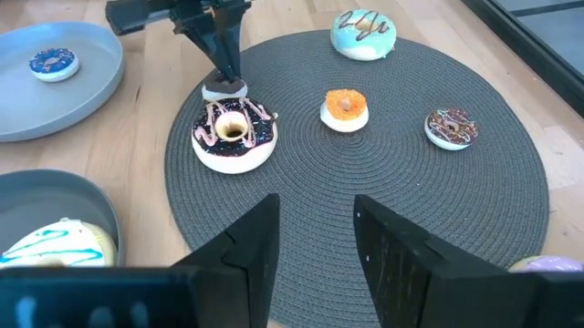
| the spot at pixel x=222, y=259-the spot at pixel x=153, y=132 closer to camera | the spot at pixel x=222, y=259 |
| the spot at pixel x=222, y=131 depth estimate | 274 mm |
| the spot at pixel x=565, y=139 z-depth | 303 mm |
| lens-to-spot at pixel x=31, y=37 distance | 387 mm |
